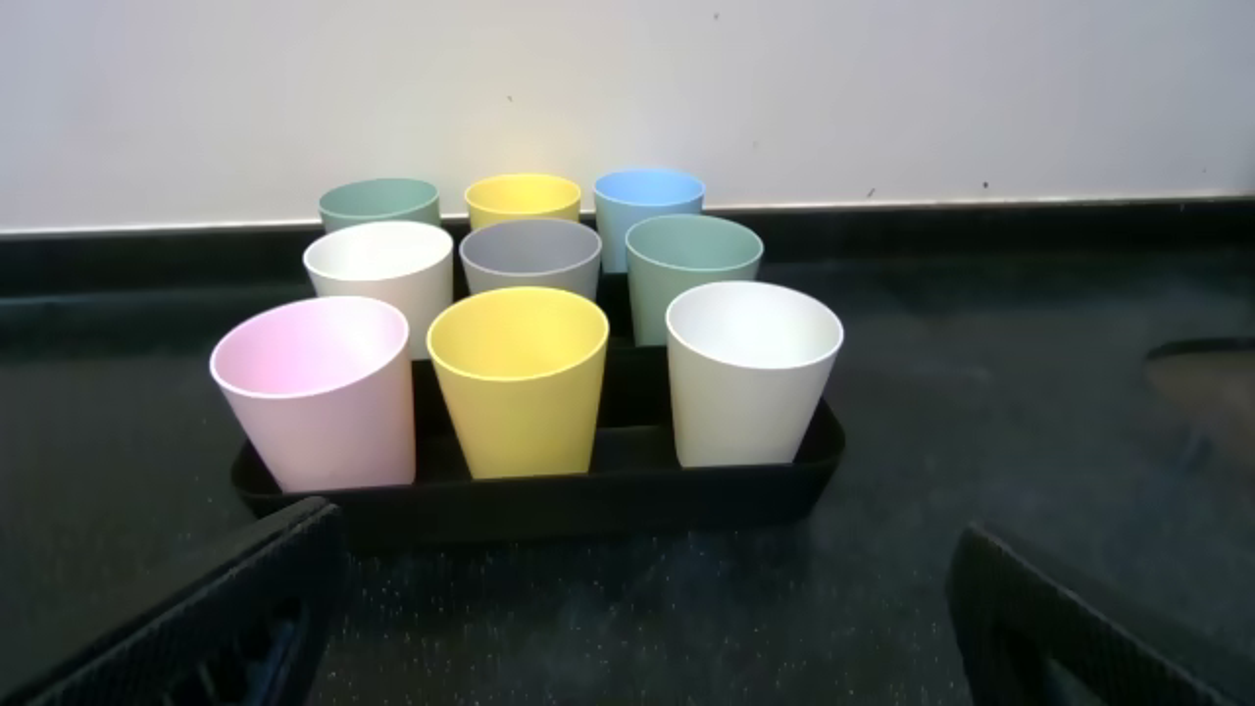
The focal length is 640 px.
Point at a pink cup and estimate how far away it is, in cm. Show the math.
Position in the image: (310, 363)
Edges: (305, 301), (321, 488)
Size in the image = √((321 - 305)² + (488 - 301)²) = 188 px
Real size ≈ 8.2 cm
Distance from the camera = focal length × real size / size in the image = 640 × 8.2 / 188 = 27.9 cm
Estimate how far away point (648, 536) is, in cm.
29.0
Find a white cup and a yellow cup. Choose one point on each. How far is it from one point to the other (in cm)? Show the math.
White cup: pixel (755, 336), depth ≈ 29.6 cm
Yellow cup: pixel (516, 340), depth ≈ 29.9 cm
Difference across the image ≈ 11.2 cm
Depth difference = 29.9 - 29.6 = 0.3 cm
Distance = √(difference across the image² + depth difference²) = √(11.2² + 0.3²) = 11.2 cm
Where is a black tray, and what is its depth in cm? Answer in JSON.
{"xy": [638, 493], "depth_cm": 27.7}
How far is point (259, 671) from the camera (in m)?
0.08
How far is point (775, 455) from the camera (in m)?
0.27
